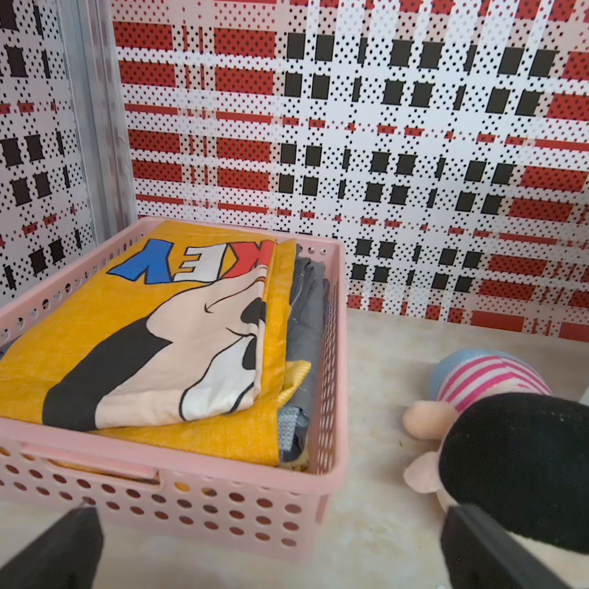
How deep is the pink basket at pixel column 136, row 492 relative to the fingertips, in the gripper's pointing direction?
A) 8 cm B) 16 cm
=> A)
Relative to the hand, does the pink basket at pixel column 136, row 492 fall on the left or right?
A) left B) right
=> A)
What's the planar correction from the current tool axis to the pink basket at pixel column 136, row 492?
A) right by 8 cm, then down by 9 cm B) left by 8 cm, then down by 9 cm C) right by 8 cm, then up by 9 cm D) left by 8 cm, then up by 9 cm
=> B)
